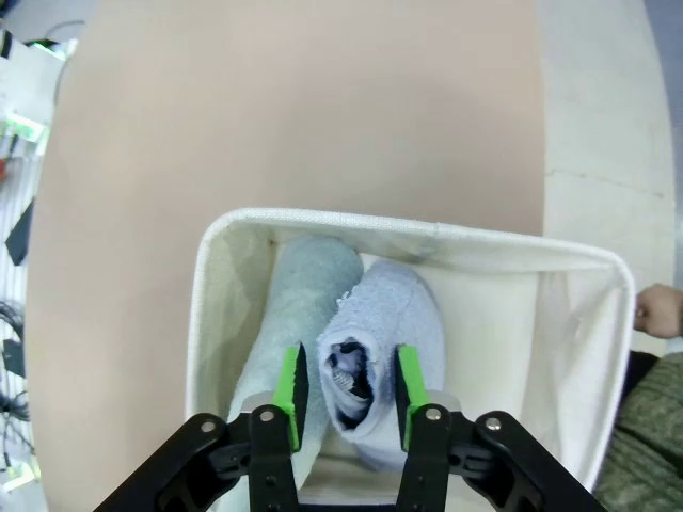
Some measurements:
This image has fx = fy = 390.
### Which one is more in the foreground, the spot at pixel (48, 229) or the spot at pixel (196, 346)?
spot at pixel (196, 346)

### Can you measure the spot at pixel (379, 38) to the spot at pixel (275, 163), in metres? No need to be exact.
0.17

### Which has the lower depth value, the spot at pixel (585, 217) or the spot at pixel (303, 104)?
spot at pixel (303, 104)

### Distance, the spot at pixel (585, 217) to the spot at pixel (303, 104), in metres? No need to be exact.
1.25

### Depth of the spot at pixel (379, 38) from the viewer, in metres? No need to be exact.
0.36

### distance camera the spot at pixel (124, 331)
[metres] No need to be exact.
0.37

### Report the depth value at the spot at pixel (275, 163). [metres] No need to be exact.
0.36

